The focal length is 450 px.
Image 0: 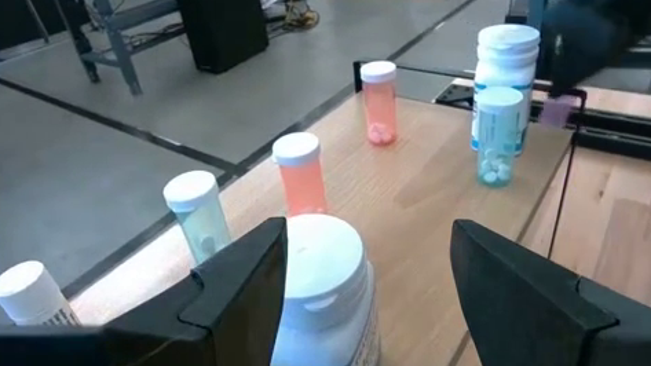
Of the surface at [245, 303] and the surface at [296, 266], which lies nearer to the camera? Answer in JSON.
{"estimate": "surface at [245, 303]"}
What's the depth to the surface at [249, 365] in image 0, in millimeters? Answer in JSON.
{"estimate_mm": 77}
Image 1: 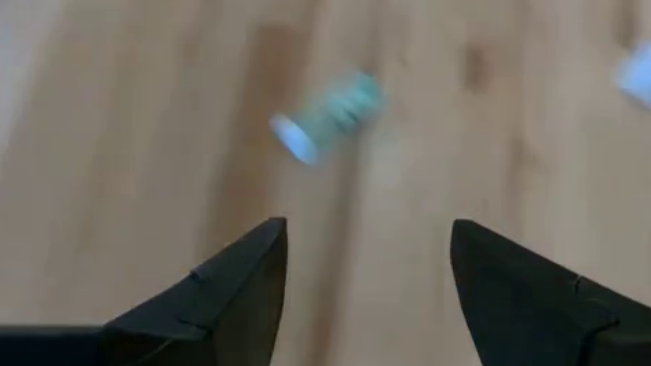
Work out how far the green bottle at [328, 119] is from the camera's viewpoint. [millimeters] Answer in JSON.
{"estimate_mm": 269}
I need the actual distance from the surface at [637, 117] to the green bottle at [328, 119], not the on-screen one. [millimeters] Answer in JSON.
{"estimate_mm": 203}
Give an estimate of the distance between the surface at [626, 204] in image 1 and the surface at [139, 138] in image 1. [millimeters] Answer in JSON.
{"estimate_mm": 302}
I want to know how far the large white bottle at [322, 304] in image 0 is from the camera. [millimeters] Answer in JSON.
{"estimate_mm": 134}
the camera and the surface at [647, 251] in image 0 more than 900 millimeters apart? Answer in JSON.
{"estimate": false}
